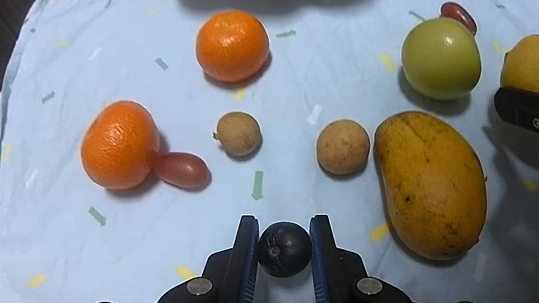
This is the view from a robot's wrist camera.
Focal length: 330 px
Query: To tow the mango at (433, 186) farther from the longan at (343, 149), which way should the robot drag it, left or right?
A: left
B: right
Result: B
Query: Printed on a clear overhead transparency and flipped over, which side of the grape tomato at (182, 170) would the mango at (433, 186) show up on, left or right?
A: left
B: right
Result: A
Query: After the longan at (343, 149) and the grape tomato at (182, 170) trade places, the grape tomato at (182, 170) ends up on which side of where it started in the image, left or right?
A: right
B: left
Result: A
